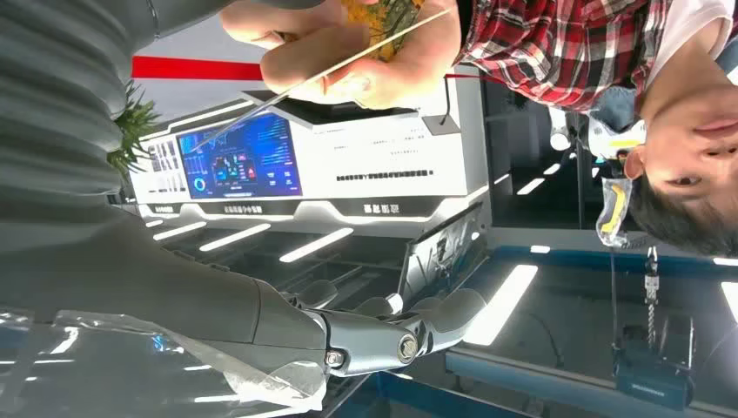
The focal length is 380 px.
### Looking at this photo, what's the depth of the spot at x=352, y=212? Reply in plain English.
Around 5.36 meters.

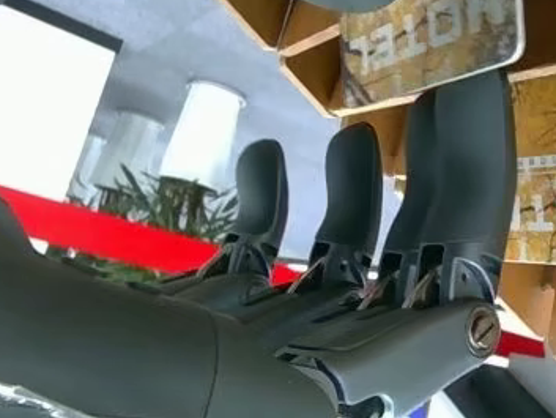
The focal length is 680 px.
### Looking at this photo, what's the depth of the spot at x=523, y=385? Reply in plain English.
Around 1.01 meters.

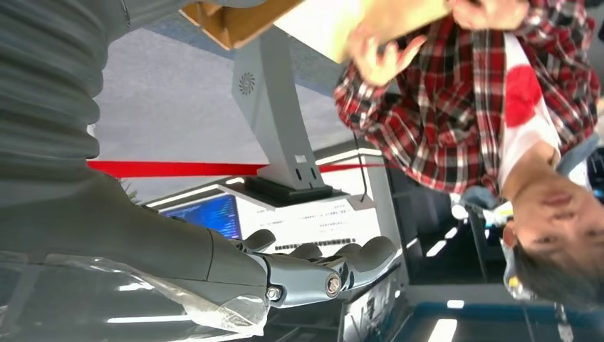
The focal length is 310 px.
### Looking at this photo, what's the depth of the spot at x=266, y=115? Reply in plain English.
Around 1.18 meters.

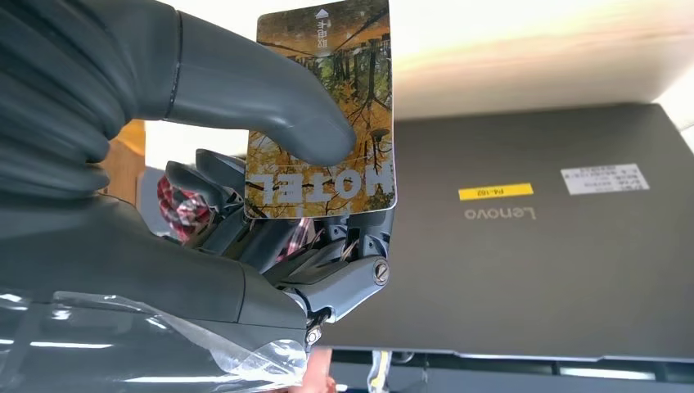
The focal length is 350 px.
### Looking at this photo, what's the depth of the spot at x=438, y=331? Reply in plain English.
Around 0.26 meters.

